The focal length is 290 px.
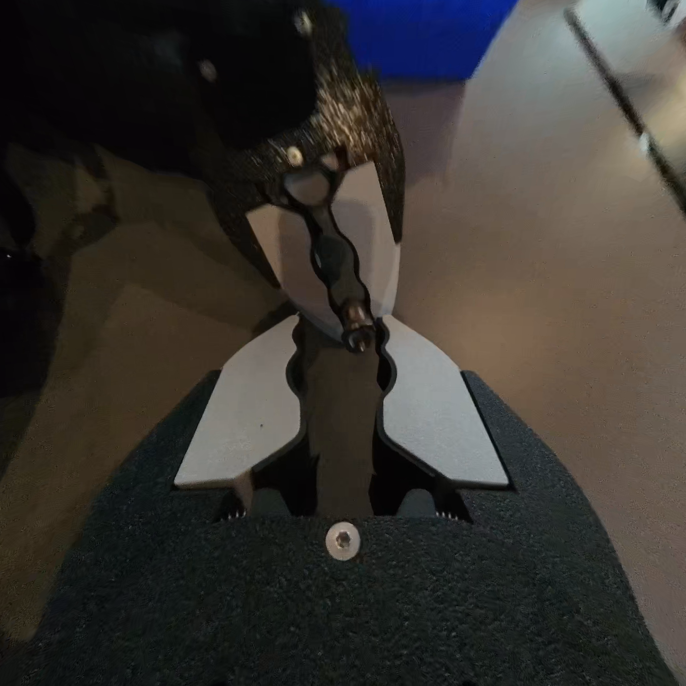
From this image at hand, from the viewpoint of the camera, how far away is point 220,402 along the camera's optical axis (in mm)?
80

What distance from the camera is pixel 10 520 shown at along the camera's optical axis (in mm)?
137

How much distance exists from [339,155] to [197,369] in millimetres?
140

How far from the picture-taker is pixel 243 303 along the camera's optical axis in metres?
0.19

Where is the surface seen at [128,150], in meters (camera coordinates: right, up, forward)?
(-0.156, 0.140, 0.209)

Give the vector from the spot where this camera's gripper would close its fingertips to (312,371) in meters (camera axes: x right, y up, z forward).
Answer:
(-0.019, -0.029, 0.041)

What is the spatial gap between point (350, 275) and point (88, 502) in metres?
0.20

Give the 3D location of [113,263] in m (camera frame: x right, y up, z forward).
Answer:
(-0.147, 0.051, 0.184)

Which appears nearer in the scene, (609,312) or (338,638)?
(338,638)

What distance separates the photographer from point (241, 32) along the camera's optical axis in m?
0.11

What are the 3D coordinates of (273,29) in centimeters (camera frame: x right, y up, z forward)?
(-2.6, 11.8, 10.9)

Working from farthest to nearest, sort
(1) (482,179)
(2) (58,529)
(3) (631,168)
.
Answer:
(3) (631,168)
(1) (482,179)
(2) (58,529)

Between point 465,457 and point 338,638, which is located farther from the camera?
point 465,457

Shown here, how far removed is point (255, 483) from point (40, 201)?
25.2 centimetres

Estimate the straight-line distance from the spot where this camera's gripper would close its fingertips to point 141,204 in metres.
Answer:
0.17

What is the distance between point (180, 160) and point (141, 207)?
0.151 ft

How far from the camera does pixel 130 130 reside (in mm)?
196

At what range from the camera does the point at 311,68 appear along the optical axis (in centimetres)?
11.5

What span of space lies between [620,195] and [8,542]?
512mm

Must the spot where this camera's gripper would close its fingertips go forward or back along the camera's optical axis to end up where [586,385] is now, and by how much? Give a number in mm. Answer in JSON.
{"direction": "forward", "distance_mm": 69}

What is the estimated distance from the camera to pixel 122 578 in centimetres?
4.7

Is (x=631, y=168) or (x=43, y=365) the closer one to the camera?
(x=43, y=365)

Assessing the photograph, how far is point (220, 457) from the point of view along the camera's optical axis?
6.6cm

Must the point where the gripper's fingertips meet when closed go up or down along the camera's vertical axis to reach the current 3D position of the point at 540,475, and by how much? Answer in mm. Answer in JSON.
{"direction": "down", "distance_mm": 39}

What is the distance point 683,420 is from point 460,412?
10.39 inches

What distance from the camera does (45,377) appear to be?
158 millimetres

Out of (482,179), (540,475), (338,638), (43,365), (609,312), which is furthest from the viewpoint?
(482,179)
